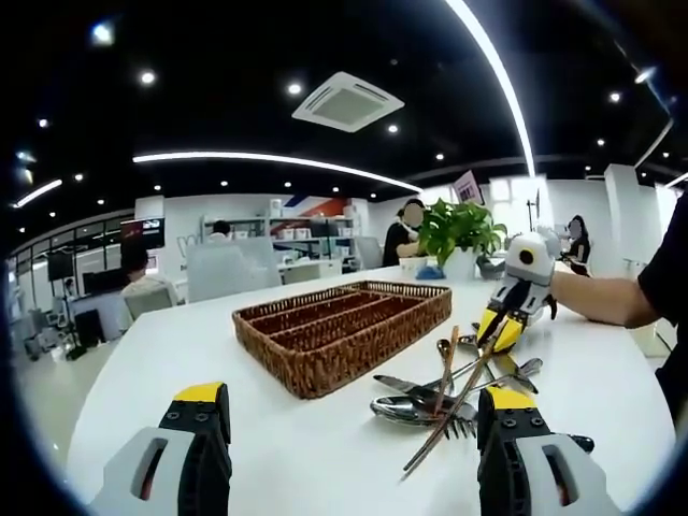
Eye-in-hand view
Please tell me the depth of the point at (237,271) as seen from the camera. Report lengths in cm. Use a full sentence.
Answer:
In camera coordinates, the point at (237,271) has a depth of 92.2 centimetres.
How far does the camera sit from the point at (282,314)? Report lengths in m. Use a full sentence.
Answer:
The point at (282,314) sits 0.346 metres from the camera.
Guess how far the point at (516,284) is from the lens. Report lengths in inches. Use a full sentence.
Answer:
The z-distance from the camera to the point at (516,284) is 11.3 inches.
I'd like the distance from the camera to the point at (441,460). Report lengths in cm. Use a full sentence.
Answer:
Measured from the camera, the point at (441,460) is 10.7 centimetres away.
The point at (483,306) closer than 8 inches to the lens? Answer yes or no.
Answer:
no
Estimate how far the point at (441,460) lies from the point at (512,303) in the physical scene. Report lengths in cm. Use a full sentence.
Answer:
The real-world distance between the point at (512,303) and the point at (441,460) is approximately 24.0 centimetres.
